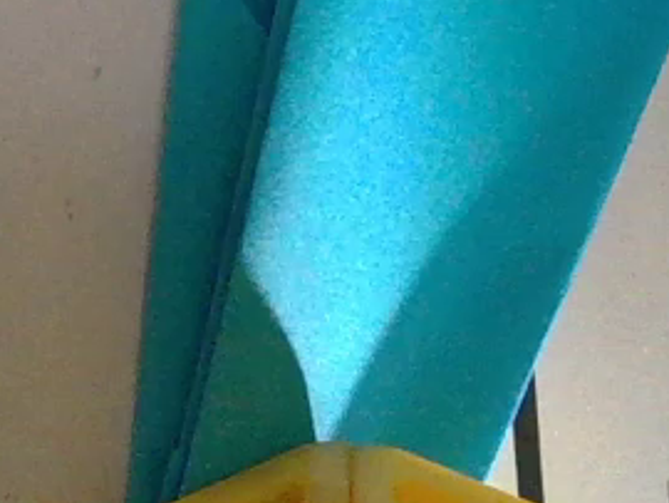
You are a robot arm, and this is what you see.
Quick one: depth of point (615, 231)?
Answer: Looks like 11.9 cm.
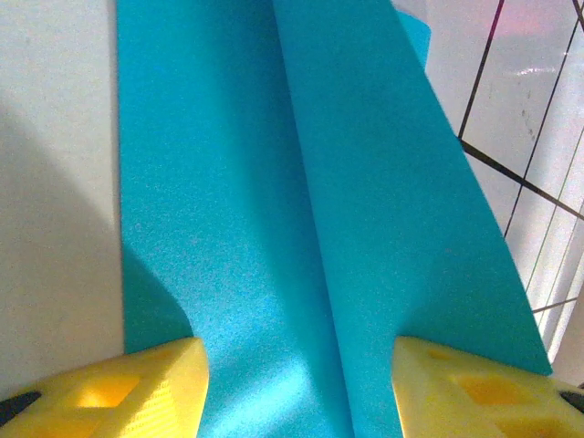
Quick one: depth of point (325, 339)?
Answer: Looks like 12.0 cm.
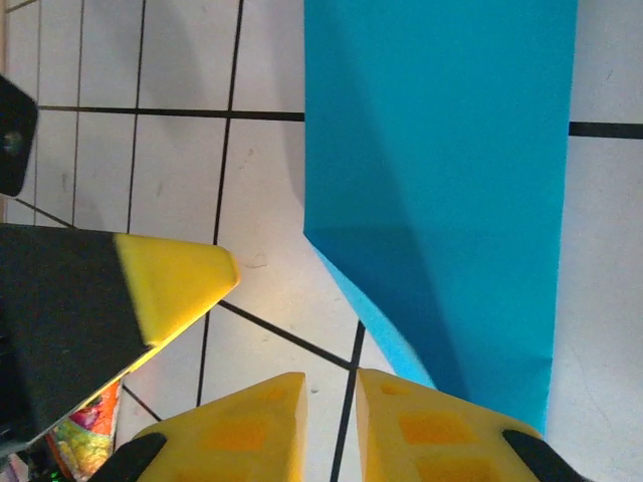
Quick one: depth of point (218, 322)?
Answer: Looks like 22.0 cm.
